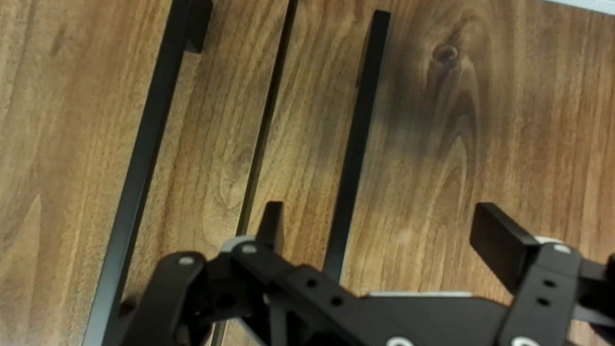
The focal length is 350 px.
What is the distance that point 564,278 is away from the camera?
93 mm

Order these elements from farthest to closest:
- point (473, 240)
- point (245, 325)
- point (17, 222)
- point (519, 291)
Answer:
1. point (17, 222)
2. point (473, 240)
3. point (245, 325)
4. point (519, 291)

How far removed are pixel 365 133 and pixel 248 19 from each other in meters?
0.106

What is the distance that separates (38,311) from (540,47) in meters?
0.336

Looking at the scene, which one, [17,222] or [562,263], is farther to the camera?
[17,222]

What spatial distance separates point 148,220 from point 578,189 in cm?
25.7

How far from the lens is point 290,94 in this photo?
213mm

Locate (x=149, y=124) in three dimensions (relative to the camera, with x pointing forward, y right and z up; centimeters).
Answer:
(17.9, -8.2, 2.5)

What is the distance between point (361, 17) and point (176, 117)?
0.423 ft

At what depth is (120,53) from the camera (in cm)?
21.3

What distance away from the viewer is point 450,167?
213mm

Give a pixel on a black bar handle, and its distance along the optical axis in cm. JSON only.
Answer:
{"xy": [357, 143], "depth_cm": 18.1}

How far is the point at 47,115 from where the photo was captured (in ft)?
0.681

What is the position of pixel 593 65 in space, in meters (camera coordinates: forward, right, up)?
(0.223, 0.178, 0.069)

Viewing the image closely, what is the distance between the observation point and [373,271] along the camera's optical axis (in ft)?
0.674

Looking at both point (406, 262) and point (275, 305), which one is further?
point (406, 262)

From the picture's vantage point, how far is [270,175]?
0.208 meters

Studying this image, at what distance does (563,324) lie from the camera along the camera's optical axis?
0.245 feet
